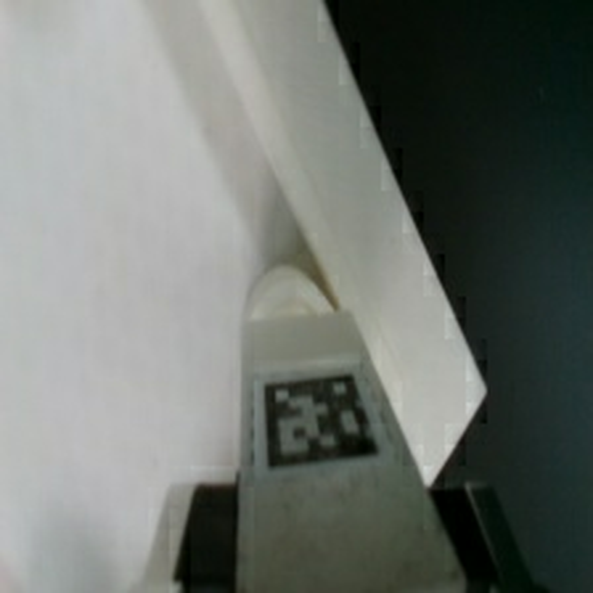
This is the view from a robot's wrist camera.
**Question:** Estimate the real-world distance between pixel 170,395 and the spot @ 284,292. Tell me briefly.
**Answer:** Straight-line distance, pixel 170,395 to the spot @ 284,292: 4.7 centimetres.

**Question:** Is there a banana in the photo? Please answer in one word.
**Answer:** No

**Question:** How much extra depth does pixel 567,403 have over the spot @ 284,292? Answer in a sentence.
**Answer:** Relative to the spot @ 284,292, pixel 567,403 is further back by 3.2 centimetres.

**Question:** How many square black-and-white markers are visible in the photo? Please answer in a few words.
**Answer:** One marker

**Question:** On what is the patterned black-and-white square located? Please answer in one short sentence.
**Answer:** It is on the grey gripper.

